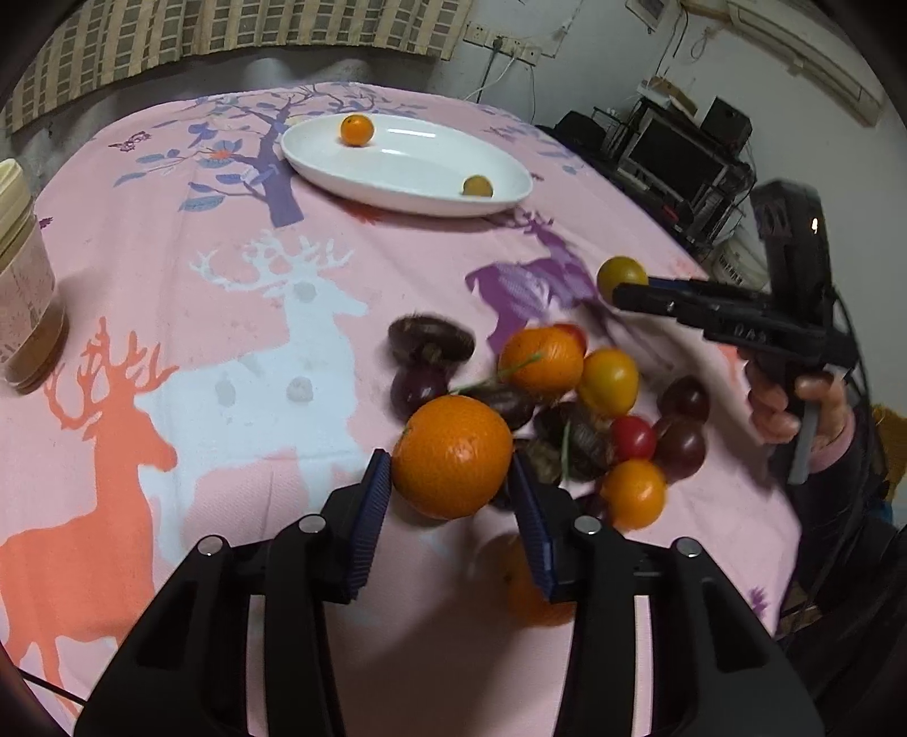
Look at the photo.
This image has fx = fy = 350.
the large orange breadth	38 mm
